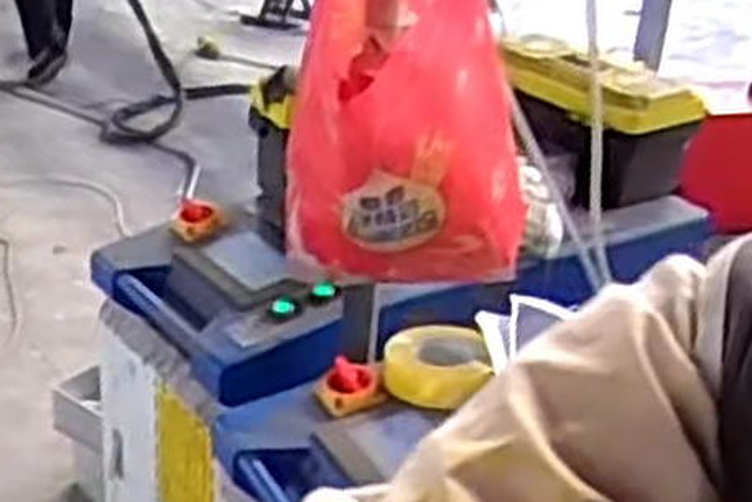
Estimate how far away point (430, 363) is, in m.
1.480
